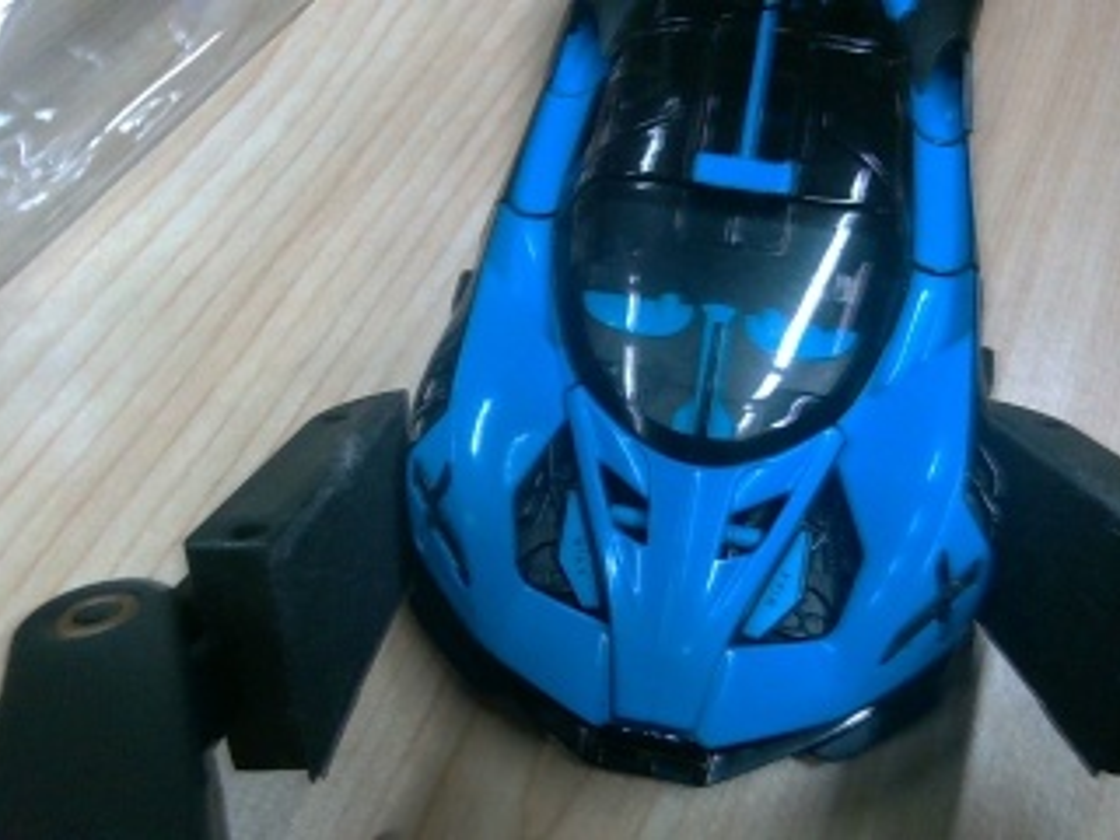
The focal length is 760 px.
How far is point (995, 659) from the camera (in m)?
0.097
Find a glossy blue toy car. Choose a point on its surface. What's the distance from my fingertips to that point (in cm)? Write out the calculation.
Where the fingertips would meet: at (677, 464), depth ≈ 11.2 cm
Glossy blue toy car: at (698, 537), depth ≈ 7.5 cm
Forward = object depth - fingertip depth = 7.5 - 11.2 = -3.7 cm
Right of the fingertips ≈ -0.2 cm
Down from the fingertips ≈ 0.5 cm
Straight-line distance = sqrt(forward^2 + right^2 + down^2) = sqrt((-3.7)^2 + (-0.2)^2 + 0.5^2) = 3.7 cm
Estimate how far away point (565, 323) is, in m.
0.084
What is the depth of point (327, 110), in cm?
14.2
